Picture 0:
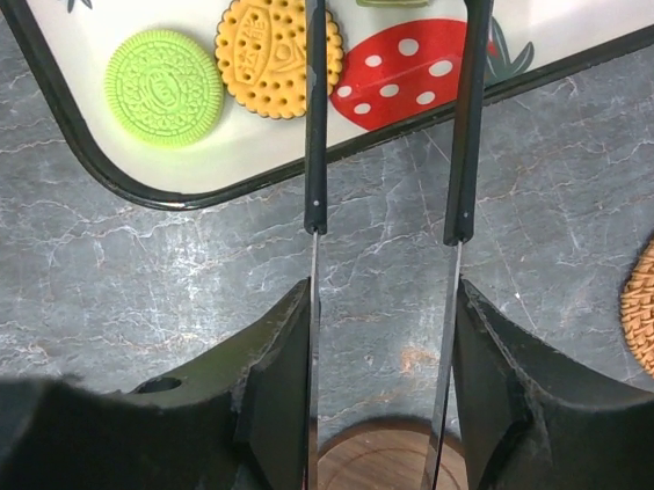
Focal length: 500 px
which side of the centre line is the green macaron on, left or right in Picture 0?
Left
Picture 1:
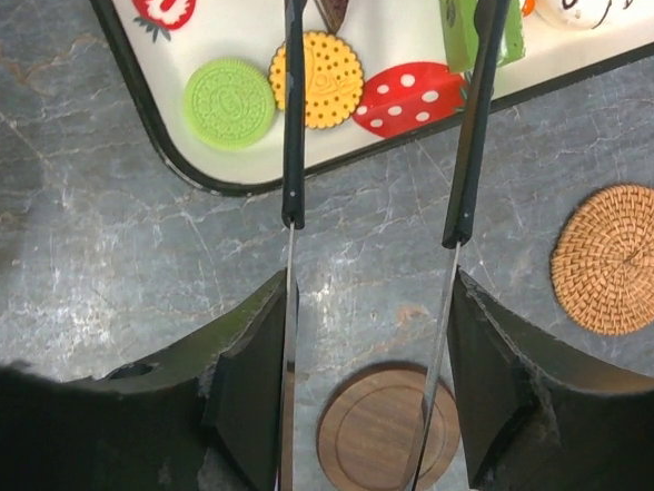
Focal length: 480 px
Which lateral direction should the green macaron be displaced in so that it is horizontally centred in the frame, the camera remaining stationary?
Right
